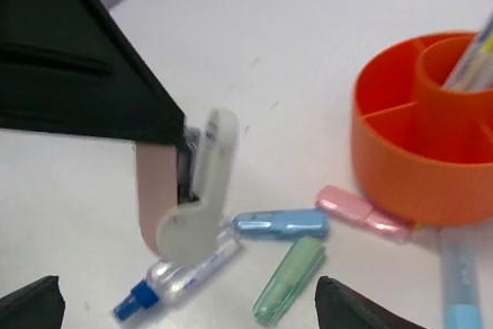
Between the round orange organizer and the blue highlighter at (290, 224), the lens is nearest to the round orange organizer.
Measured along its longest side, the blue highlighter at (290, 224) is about 8.2 cm.
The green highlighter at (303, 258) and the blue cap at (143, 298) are 13.8 cm apart.
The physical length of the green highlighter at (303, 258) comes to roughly 8.6 cm.
